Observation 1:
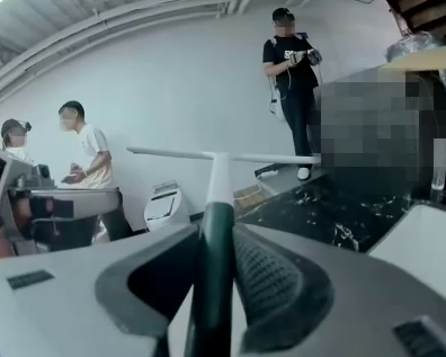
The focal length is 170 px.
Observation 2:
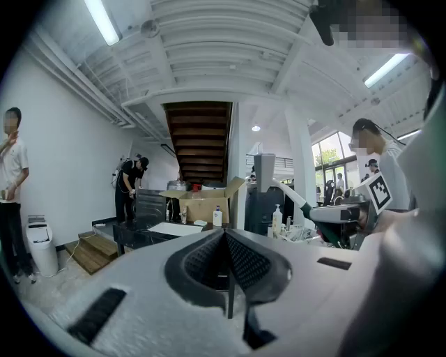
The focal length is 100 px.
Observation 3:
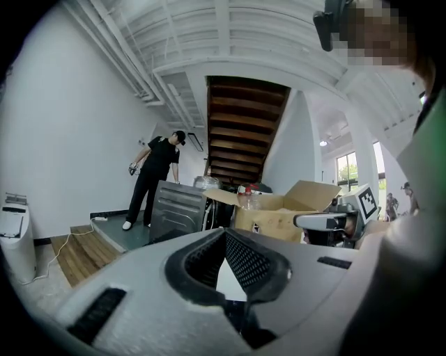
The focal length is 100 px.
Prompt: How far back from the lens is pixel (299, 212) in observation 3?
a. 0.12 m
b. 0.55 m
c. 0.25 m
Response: b

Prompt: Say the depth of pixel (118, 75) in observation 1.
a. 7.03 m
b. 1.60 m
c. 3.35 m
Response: b

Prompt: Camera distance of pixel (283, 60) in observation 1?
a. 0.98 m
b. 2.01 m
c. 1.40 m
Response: c

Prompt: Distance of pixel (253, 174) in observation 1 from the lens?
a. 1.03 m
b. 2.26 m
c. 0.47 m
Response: b

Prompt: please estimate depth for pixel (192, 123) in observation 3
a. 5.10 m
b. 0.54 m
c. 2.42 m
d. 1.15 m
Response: c

